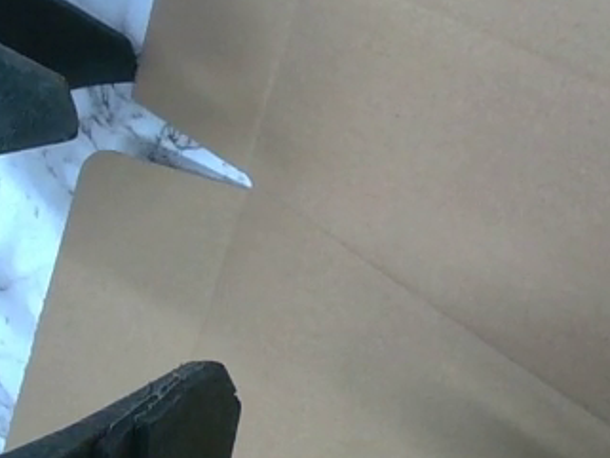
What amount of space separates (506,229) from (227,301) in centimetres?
9.5

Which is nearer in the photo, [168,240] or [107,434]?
[107,434]

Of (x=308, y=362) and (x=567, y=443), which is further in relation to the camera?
(x=308, y=362)

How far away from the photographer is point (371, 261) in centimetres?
20.1

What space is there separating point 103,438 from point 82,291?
19.0cm

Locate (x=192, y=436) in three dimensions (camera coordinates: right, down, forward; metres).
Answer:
(-0.017, 0.033, 0.134)

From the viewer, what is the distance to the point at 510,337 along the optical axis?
0.172 meters

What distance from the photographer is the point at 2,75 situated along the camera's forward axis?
0.595ft

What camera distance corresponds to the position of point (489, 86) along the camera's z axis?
176 mm

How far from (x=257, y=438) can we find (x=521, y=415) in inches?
3.40

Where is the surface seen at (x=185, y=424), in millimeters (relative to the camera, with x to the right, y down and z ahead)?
(-18, 30, 132)

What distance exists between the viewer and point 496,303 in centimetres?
17.5

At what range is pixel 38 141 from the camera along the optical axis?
0.187m

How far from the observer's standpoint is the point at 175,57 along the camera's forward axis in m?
0.257

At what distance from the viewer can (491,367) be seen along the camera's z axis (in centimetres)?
17.6

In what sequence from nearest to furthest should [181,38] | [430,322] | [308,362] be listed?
[430,322], [308,362], [181,38]

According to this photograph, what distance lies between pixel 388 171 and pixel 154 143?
9.3 cm

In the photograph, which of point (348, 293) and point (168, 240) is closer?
point (348, 293)

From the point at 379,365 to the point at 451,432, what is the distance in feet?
0.084

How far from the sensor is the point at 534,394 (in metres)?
0.167

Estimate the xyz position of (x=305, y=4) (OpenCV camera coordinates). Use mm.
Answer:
(1, -57, 218)

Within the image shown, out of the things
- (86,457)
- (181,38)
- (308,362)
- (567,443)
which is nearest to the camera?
(86,457)
